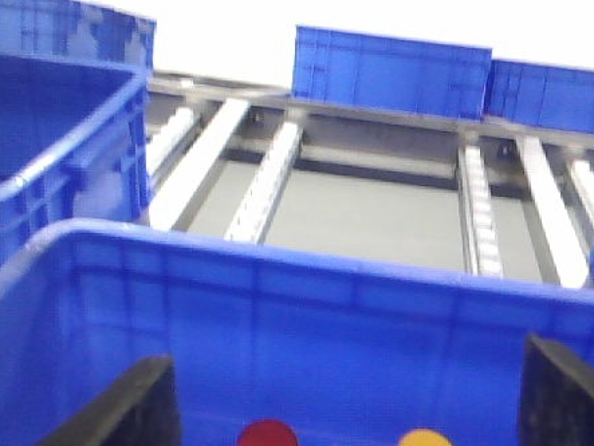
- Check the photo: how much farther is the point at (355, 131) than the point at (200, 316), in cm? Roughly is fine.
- 59 cm
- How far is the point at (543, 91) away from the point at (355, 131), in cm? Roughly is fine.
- 72 cm
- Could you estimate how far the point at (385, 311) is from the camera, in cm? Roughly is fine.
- 44 cm
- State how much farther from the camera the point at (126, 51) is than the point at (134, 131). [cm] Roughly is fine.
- 108 cm
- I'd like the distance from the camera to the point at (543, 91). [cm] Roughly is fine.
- 155 cm
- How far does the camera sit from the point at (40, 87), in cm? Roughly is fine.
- 76 cm
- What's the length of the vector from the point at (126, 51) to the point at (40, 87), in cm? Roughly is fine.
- 108 cm
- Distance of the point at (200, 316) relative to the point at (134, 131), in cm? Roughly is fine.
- 29 cm
